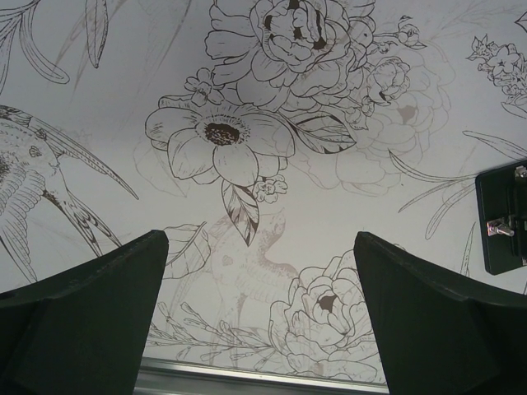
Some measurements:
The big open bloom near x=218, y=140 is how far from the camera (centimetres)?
Looks like 21.9cm.
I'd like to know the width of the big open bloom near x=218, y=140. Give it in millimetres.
Probably around 51mm.
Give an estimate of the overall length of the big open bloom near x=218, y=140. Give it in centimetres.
Approximately 10.0cm.
